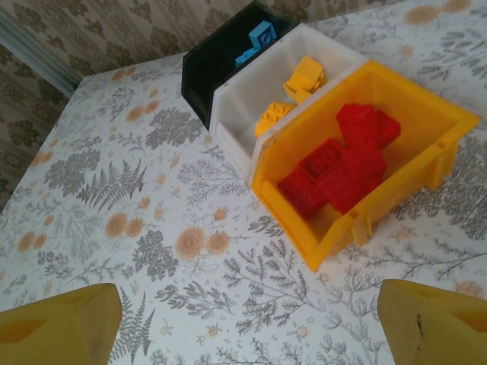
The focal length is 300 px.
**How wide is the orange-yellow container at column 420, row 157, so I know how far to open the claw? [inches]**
Maybe 5.0 in.

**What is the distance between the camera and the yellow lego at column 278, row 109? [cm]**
About 39.1 cm from the camera.

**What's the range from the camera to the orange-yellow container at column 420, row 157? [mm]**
Approximately 232 mm.

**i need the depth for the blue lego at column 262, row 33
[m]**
About 0.430 m from the camera.

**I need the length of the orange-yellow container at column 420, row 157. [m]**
That's around 0.181 m.

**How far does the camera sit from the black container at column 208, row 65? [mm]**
Its depth is about 470 mm.

